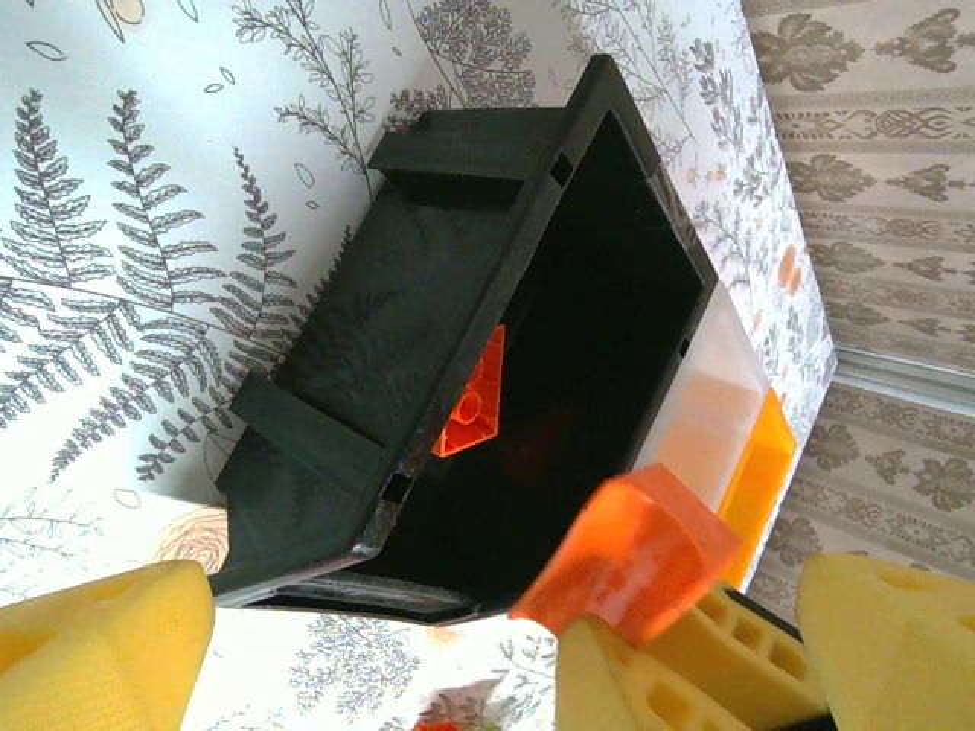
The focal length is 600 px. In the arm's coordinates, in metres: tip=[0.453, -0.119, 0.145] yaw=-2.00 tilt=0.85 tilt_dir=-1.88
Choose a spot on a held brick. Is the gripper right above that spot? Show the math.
Held brick: at (640, 552)
Spot straight below the gripper: (178, 387)
Gap right in the picture: about 0.052 m
Gap up in the picture: about -0.028 m
Picture right, in the arm's axes = (cos(yaw), sin(yaw)) = (cos(-2.00), sin(-2.00)) = (-0.416, -0.909)
Picture up, in the arm's axes = (-sin(yaw), cos(yaw)) = (0.909, -0.416)
Move = gap right * picture right + gap up * picture up = 0.052 * (-0.416, -0.909) + (-0.028) * (0.909, -0.416) = (-0.047, -0.036) m
Goal = tip + move = (0.453, -0.119) + (-0.047, -0.036) = (0.406, -0.155) m
Length of the move = sqrt((-0.047)^2 + (-0.036)^2) = 0.059 m
Lined up (within 0.02 m)? 0.059 >= 0.02, so no
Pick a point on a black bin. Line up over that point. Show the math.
Black bin: at (381, 290)
Spot straight below the gripper: (178, 387)
Gap right in the picture: about 0.050 m
Gap up in the picture: about 0.024 m
Picture right, in the arm's axes = (cos(yaw), sin(yaw)) = (cos(-2.00), sin(-2.00)) = (-0.416, -0.909)
Picture up, in the arm's axes = (-sin(yaw), cos(yaw)) = (0.909, -0.416)
Move = gap right * picture right + gap up * picture up = 0.050 * (-0.416, -0.909) + 0.024 * (0.909, -0.416) = (0.001, -0.055) m
Goal = tip + move = (0.453, -0.119) + (0.001, -0.055) = (0.454, -0.174) m
Length of the move = sqrt(0.001^2 + (-0.055)^2) = 0.055 m
Lined up already (within 0.02 m)? 0.055 >= 0.02, so no
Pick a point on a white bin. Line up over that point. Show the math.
White bin: at (715, 401)
Spot straight below the gripper: (178, 387)
Gap right in the picture: about 0.253 m
Gap up in the picture: about -0.075 m
Picture right, in the arm's axes = (cos(yaw), sin(yaw)) = (cos(-2.00), sin(-2.00)) = (-0.416, -0.909)
Picture up, in the arm's axes = (-sin(yaw), cos(yaw)) = (0.909, -0.416)
Move = gap right * picture right + gap up * picture up = 0.253 * (-0.416, -0.909) + (-0.075) * (0.909, -0.416) = (-0.173, -0.199) m
Goal = tip + move = (0.453, -0.119) + (-0.173, -0.199) = (0.280, -0.318) m
Length of the move = sqrt((-0.173)^2 + (-0.199)^2) = 0.264 m
Lined up already (within 0.02 m)? 0.264 >= 0.02, so no
